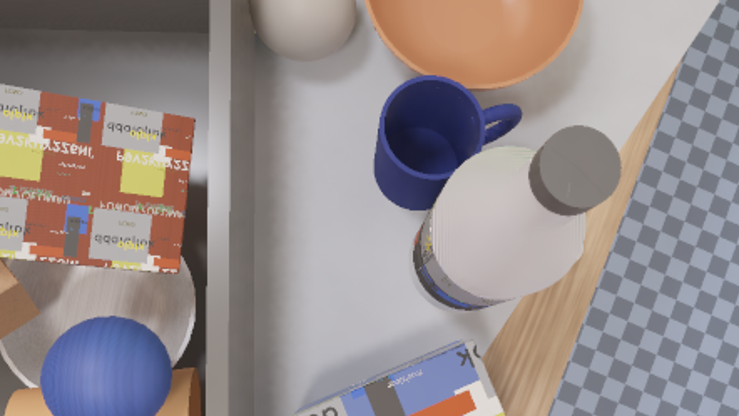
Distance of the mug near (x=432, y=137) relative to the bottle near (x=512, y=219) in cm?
Just about 26 cm.
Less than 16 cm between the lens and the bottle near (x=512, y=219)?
No
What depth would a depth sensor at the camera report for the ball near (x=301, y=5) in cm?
Roughly 52 cm from the viewpoint.
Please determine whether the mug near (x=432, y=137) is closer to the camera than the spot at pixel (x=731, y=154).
Yes
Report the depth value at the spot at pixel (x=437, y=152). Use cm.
The depth is 58 cm.
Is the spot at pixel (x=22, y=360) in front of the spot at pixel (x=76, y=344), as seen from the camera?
No
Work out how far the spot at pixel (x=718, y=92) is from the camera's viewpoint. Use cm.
The camera is 135 cm from the spot at pixel (x=718, y=92).
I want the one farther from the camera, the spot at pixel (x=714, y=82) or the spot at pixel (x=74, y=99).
I think the spot at pixel (x=714, y=82).
